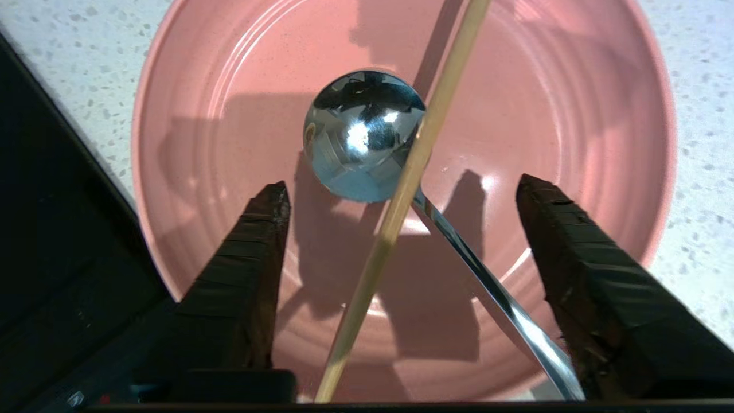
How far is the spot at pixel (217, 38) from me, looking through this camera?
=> 14.8 cm
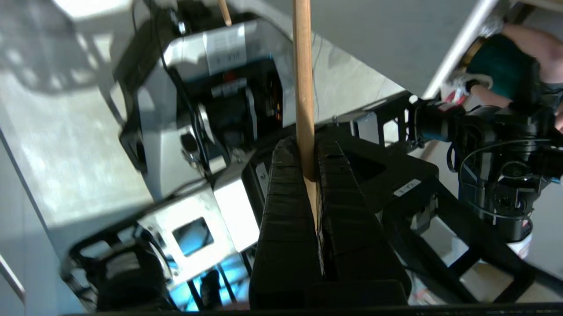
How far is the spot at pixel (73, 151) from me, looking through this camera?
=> 90.3 cm
